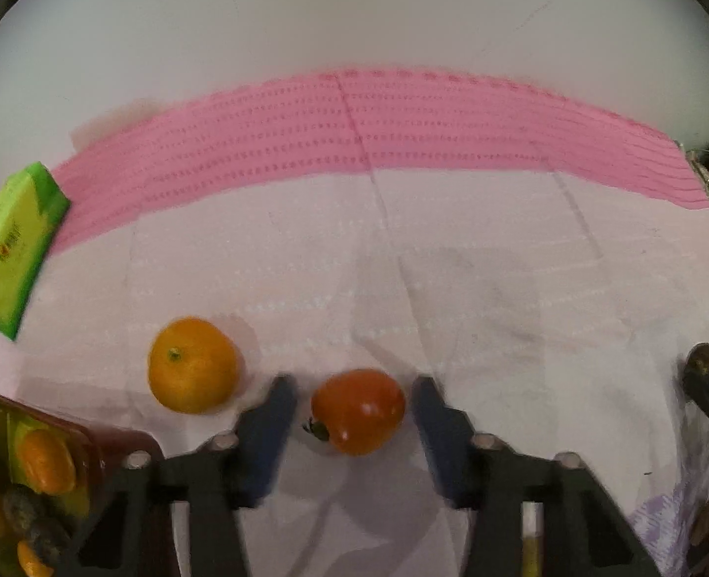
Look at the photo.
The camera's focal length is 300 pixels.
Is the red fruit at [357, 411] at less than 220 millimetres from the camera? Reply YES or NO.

YES.

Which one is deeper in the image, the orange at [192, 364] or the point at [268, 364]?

The point at [268, 364].

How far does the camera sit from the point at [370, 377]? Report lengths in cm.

10.4 centimetres.

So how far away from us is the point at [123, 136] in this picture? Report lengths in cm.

21.3 centimetres.

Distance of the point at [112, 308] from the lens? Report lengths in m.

0.137 metres.

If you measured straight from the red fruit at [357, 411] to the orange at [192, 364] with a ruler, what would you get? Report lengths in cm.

6.2 centimetres.

